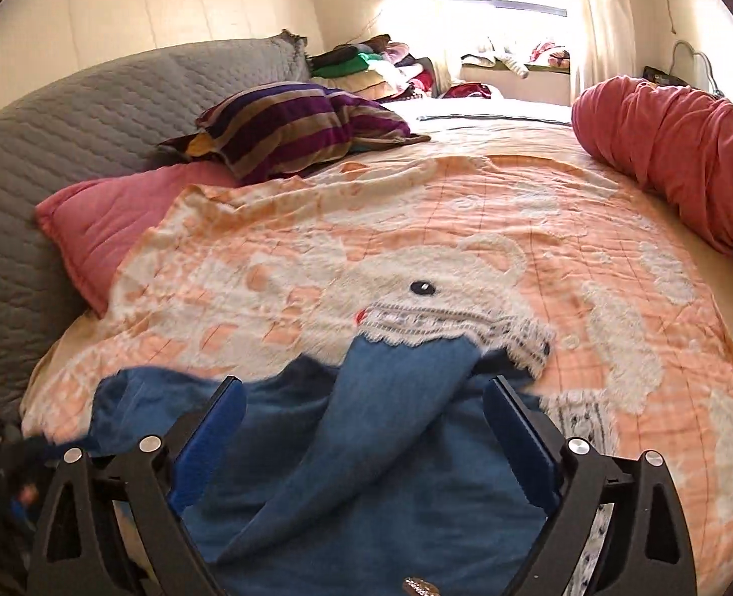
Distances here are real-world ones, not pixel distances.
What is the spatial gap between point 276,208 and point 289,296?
0.854 ft

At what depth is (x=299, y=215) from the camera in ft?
1.819

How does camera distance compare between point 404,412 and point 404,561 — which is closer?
point 404,561

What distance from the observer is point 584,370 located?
9.23 inches

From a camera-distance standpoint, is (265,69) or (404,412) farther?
(265,69)

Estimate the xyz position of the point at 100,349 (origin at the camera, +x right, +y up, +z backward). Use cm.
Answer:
(-42.6, -8.4, -35.5)

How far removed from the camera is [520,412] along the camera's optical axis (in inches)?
3.35

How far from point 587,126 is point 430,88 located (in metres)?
1.856

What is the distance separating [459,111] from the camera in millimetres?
1099

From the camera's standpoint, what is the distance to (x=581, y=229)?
39.5cm

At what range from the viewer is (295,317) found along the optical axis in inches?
14.41

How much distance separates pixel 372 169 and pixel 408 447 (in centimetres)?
56.5

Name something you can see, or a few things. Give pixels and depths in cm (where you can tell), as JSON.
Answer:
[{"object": "striped pillow", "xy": [291, 123], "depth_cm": 64.3}, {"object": "gray headboard", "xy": [85, 127]}]

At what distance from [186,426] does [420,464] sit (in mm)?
172

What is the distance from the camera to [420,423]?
8.31 inches

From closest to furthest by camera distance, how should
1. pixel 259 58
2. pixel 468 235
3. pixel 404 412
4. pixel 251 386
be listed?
pixel 404 412 < pixel 251 386 < pixel 468 235 < pixel 259 58

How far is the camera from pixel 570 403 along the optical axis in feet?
0.669

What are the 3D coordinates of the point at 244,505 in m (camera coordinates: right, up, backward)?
(-0.092, -0.157, -0.183)
